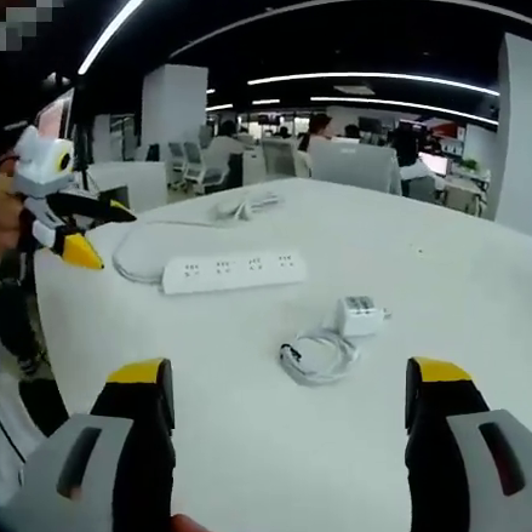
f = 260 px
1. Please estimate the real-world length of the wide white power strip at (269, 267), taking its longest visible dimension. Answer in a sentence.
It's 8 inches long.
